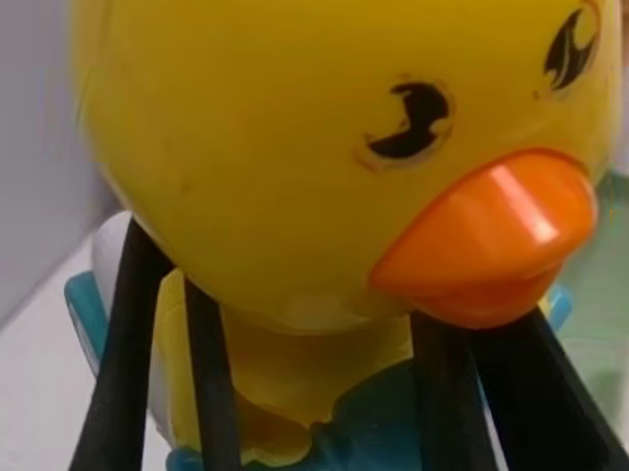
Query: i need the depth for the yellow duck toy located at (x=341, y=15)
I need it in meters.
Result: 0.090 m
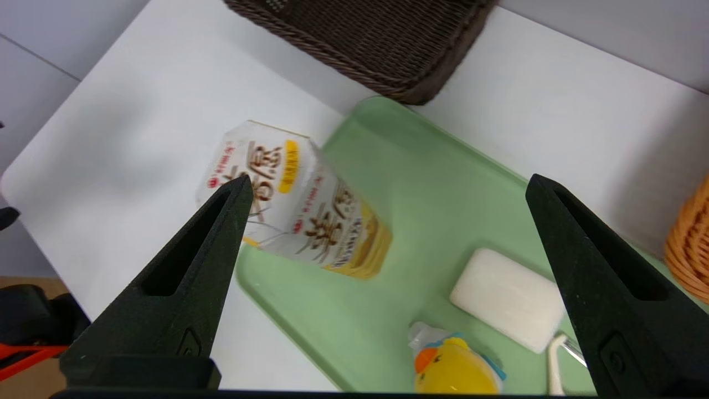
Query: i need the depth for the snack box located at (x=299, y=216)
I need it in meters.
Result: 0.178 m
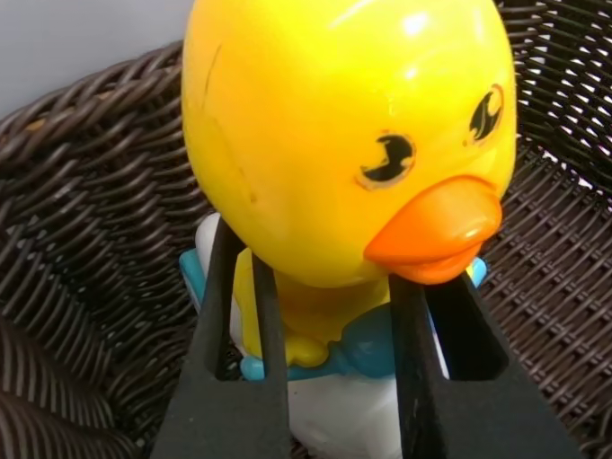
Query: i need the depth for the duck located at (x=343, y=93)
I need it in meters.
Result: 0.076 m
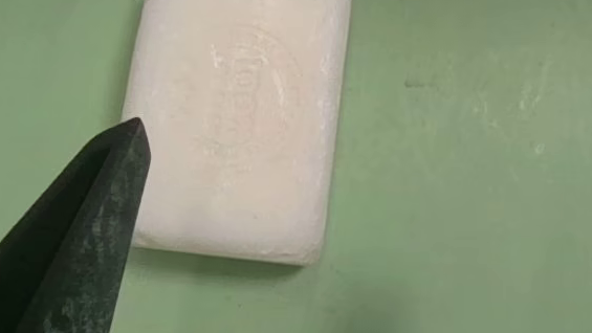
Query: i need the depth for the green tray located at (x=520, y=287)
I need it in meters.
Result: 0.207 m
